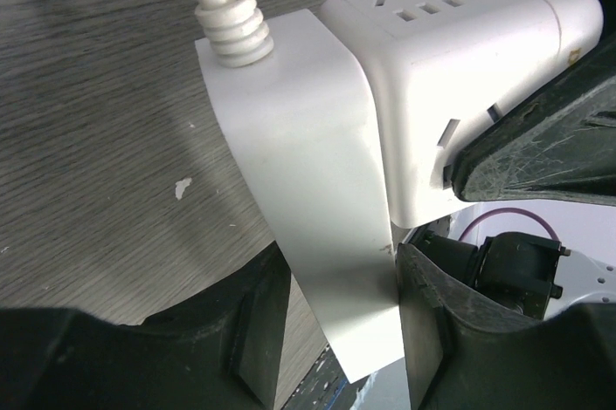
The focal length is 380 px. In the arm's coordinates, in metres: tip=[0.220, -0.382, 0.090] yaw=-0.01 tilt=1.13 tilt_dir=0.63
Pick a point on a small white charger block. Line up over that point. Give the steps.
Small white charger block: pixel (293, 102)
Spot straight below the gripper: (215, 217)
Error right in the image ≈ -0.057 m (measured parallel to the ground, though from here the point appears right of the landing spot)
Error up in the image ≈ 0.058 m
Image right, in the arm's axes = (cos(yaw), sin(yaw)) = (cos(-0.01), sin(-0.01)) = (1.000, -0.010)
Image up, in the arm's axes = (-sin(yaw), cos(yaw)) = (0.010, 1.000)
Move = error right × image right + error up × image up = -0.057 × (1.000, -0.010) + 0.058 × (0.010, 1.000) = (-0.056, 0.059) m
Target = tip + move = (0.220, -0.382) + (-0.056, 0.059) = (0.164, -0.323) m
Length of the move = √((-0.056)² + 0.059²) = 0.081 m
Lined up already (within 0.02 m)? 0.081 ≥ 0.02, so no
